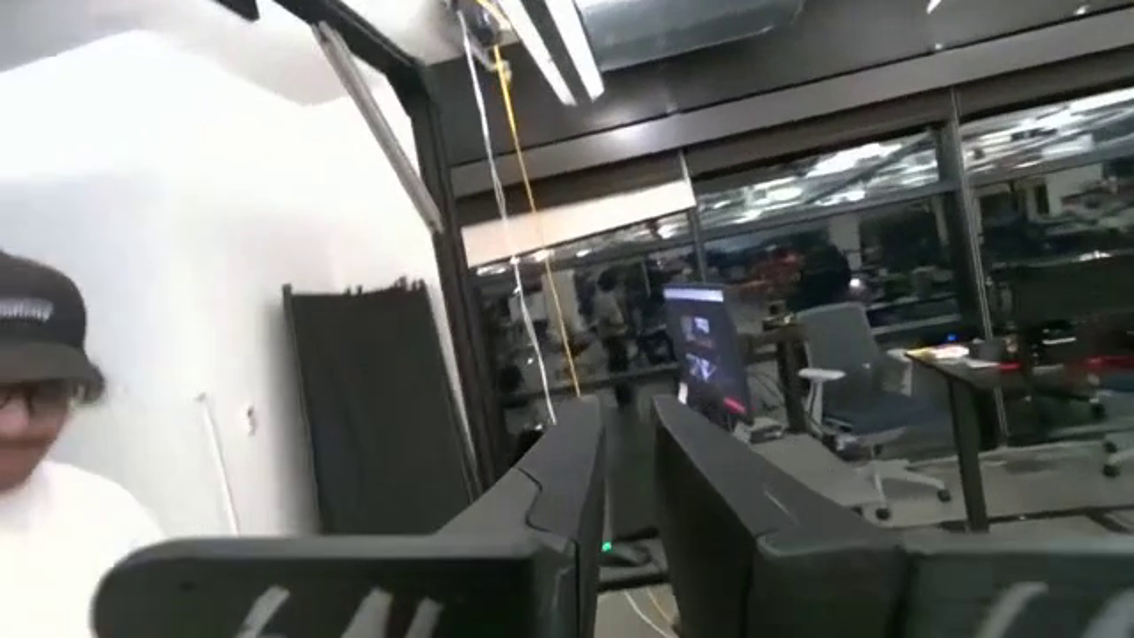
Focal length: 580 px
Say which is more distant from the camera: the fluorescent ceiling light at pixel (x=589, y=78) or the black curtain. The black curtain
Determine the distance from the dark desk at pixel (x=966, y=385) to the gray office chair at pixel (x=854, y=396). 120.5 cm
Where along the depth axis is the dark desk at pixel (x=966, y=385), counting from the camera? 239.1 cm
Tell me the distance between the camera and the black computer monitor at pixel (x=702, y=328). 151.4 cm
